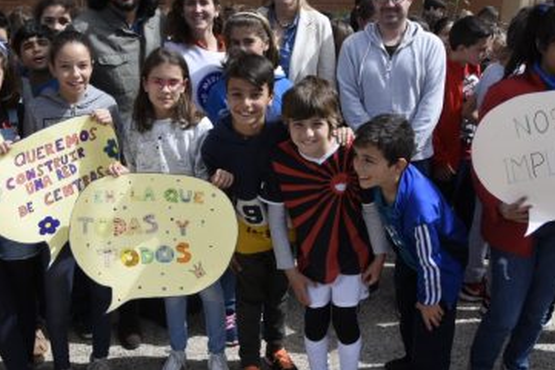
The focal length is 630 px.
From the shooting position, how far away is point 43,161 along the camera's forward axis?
2.69 meters

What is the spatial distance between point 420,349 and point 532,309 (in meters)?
0.51

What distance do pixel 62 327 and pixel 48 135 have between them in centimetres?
89

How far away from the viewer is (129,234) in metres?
2.71

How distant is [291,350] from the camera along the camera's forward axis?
3372 millimetres

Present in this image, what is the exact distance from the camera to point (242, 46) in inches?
120

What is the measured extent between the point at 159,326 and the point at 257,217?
1178 mm

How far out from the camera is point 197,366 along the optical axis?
322cm

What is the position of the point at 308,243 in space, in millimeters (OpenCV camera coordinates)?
(128, 243, 2680)

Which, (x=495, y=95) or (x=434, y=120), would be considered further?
(x=434, y=120)

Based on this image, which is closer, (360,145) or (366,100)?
(360,145)

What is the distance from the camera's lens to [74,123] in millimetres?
2726

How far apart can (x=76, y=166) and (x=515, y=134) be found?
1.85 m

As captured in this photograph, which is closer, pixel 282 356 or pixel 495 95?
pixel 495 95

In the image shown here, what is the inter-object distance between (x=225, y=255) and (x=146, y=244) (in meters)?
0.35

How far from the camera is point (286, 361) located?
310 cm

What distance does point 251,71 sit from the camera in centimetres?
257

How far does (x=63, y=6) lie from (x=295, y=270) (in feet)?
7.70

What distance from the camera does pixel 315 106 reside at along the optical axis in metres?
2.47

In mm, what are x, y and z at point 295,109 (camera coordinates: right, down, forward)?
(73, -300, 2495)

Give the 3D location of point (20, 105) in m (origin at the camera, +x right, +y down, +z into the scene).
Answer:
(-1.18, -0.37, 2.86)
